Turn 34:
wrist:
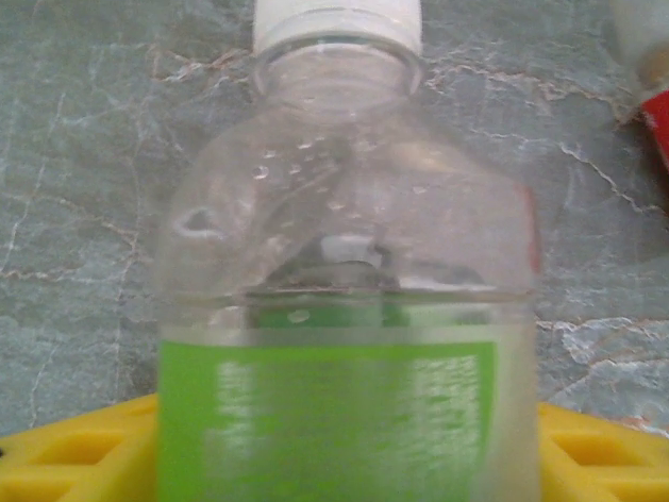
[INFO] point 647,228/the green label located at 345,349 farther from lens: point 647,228
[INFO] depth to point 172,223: 10 cm
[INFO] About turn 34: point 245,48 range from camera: 11 cm
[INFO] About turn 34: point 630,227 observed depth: 12 cm
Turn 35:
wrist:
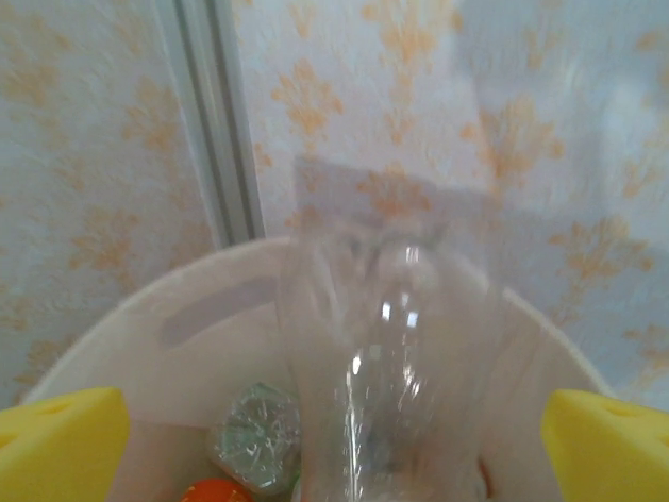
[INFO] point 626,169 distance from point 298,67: 21 cm
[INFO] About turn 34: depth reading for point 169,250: 10 cm
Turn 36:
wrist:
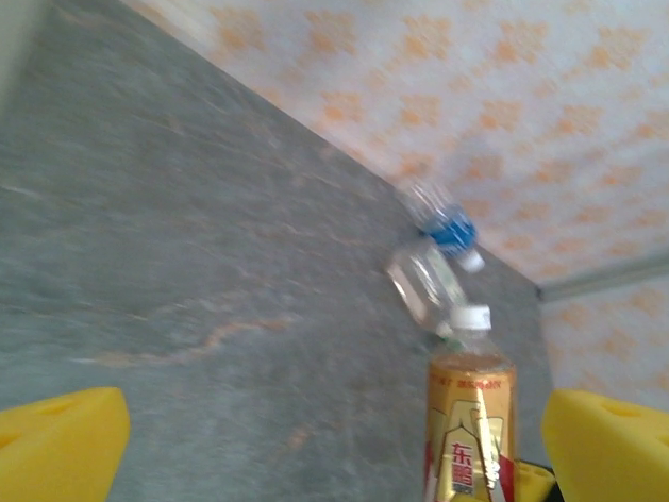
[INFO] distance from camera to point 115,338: 28 cm
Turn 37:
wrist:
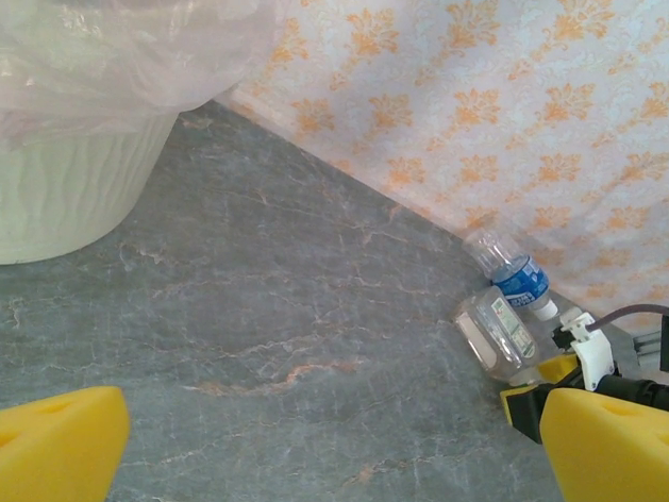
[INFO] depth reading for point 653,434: 7 cm
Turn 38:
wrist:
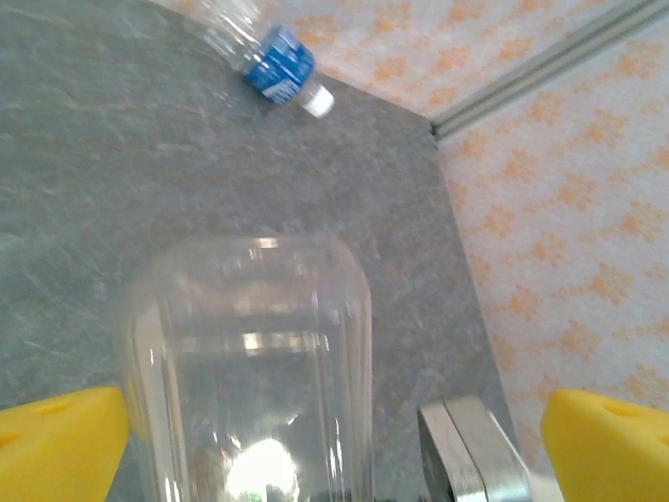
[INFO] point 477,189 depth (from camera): 73 cm
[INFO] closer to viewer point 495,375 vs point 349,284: point 349,284
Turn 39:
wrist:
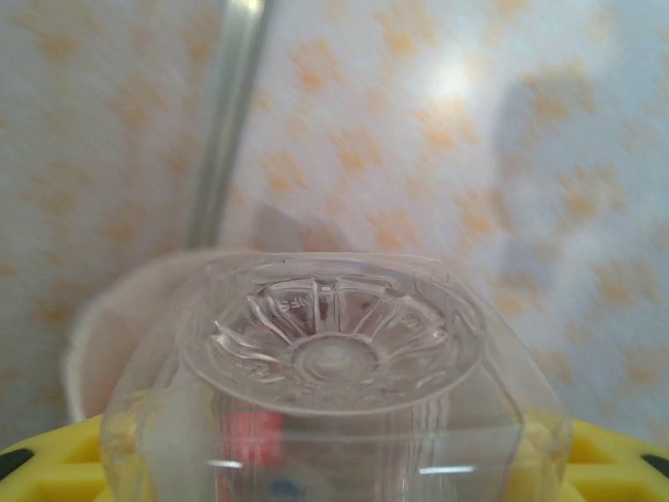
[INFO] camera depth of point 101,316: 30 cm
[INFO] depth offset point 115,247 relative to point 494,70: 6 cm
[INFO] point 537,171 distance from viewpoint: 38 cm
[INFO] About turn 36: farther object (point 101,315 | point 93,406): point 101,315
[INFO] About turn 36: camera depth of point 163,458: 28 cm
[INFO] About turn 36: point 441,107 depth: 49 cm
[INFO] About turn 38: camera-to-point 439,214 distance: 64 cm
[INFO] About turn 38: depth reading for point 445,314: 56 cm
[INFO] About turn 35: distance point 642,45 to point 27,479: 27 cm
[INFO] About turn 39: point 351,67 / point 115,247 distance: 30 cm
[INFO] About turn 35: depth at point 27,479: 6 cm
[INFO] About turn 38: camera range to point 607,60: 59 cm
